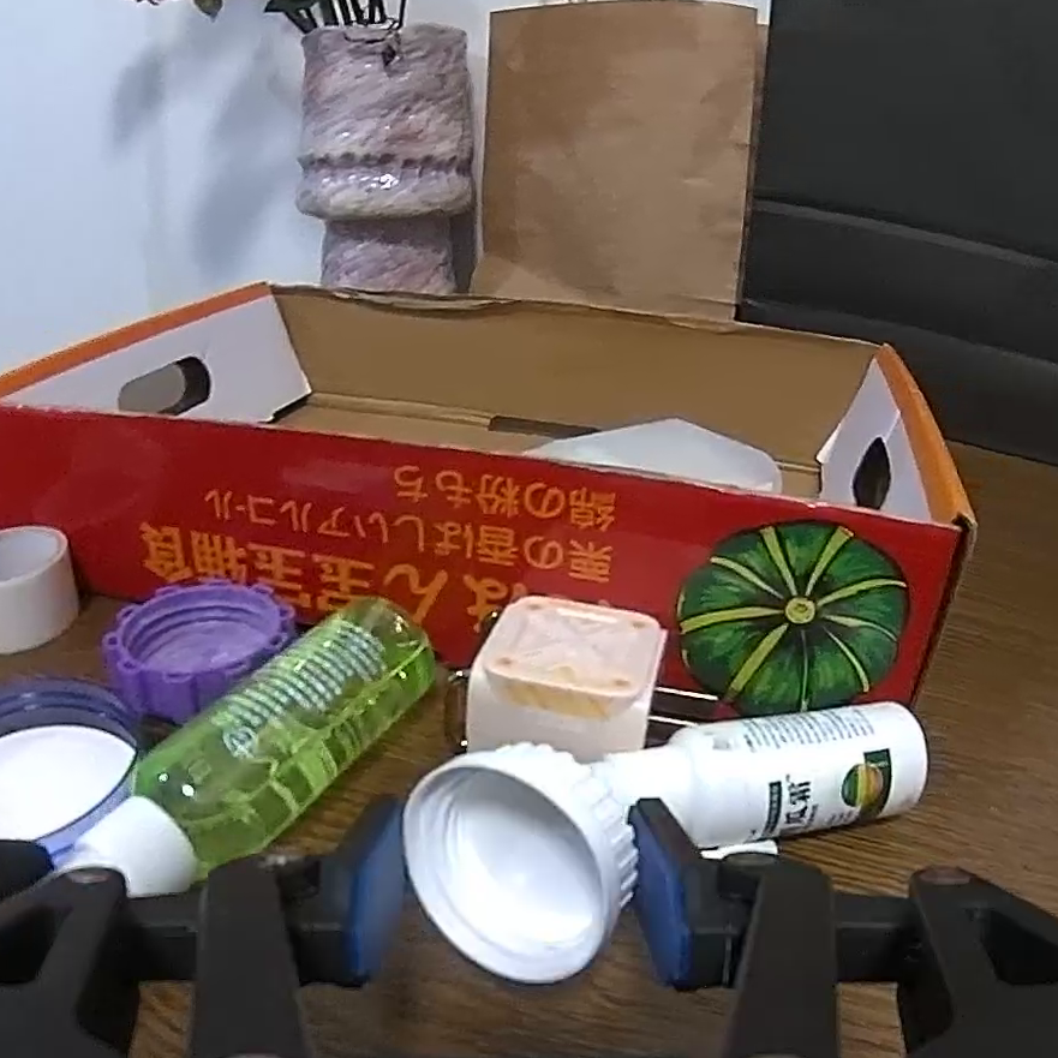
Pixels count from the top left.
If the red cardboard box at [324, 447] must leave the photo by the nearest side, which way does it travel, right or left?
Answer:
left
Where should a text box go to avoid covering the red cardboard box at [324, 447], left or right?
Answer:
right
